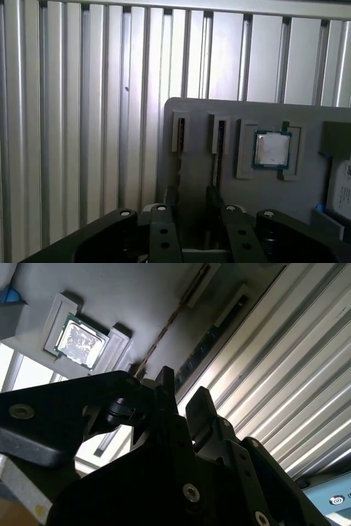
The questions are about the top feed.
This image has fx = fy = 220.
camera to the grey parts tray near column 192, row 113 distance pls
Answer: 8.2 in
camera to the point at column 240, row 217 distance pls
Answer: 4.1 in
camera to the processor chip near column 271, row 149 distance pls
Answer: 8.1 in
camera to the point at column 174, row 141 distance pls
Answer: 7.7 in
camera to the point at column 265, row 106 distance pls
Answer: 8.4 in
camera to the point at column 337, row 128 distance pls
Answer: 7.8 in
